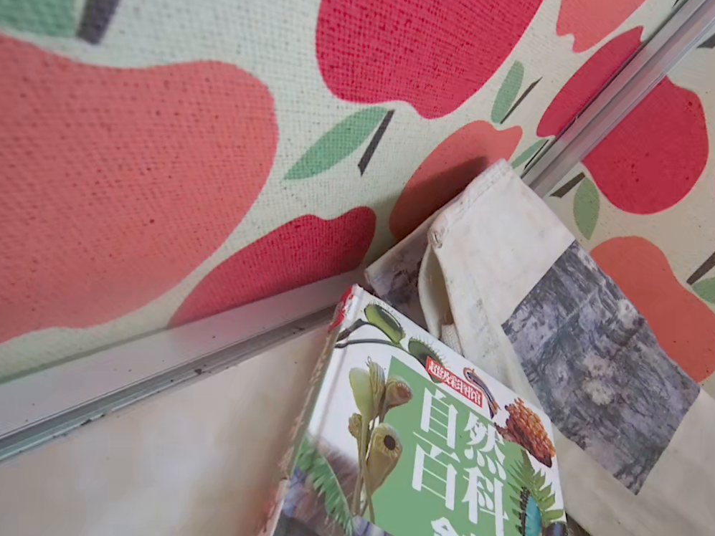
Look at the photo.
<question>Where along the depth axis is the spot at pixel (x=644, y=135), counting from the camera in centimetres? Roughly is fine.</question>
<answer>53 cm</answer>
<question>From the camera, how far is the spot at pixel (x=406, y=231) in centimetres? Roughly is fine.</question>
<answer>44 cm</answer>
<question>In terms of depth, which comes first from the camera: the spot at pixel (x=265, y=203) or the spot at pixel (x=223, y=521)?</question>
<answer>The spot at pixel (x=223, y=521)</answer>
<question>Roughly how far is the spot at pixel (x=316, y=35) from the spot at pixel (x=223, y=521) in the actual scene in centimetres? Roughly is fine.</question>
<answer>19 cm</answer>
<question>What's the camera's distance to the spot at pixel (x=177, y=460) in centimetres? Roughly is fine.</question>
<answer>21 cm</answer>
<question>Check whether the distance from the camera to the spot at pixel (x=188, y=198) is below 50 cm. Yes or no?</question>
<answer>Yes</answer>
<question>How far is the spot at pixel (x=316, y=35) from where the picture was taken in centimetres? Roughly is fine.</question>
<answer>20 cm</answer>
